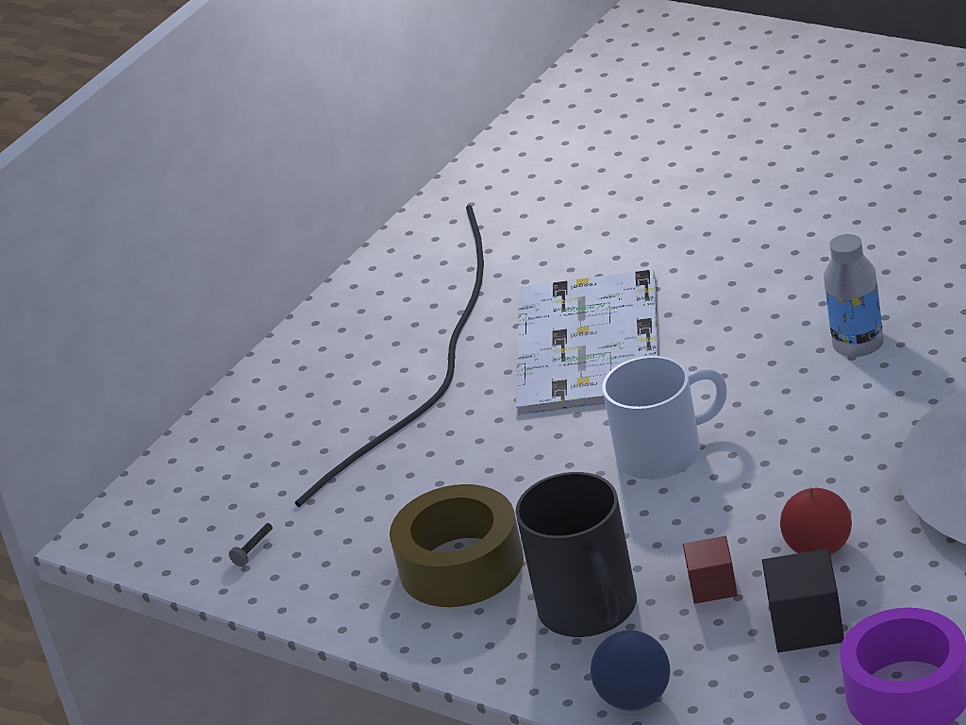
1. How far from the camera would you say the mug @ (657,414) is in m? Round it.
The camera sees the mug @ (657,414) at a depth of 2.6 m.
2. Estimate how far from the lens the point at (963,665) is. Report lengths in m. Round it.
Seen from the camera, the point at (963,665) lies at a depth of 2.3 m.
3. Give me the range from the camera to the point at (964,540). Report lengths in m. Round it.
The depth at the point at (964,540) is 2.5 m.
